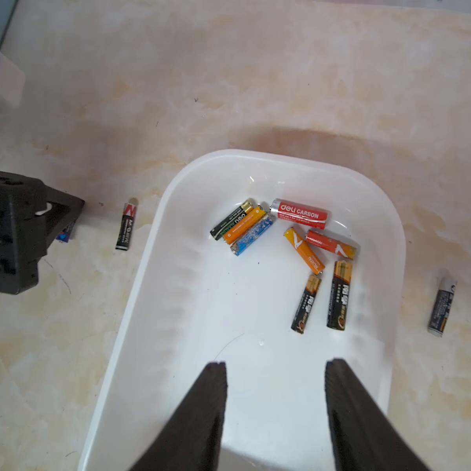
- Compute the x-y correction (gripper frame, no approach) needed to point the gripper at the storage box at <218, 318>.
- Left: 4.7cm, down: 7.6cm
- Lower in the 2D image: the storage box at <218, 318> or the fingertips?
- The fingertips
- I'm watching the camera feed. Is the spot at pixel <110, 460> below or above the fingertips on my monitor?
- Below
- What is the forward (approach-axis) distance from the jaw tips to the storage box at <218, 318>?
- 10.9cm
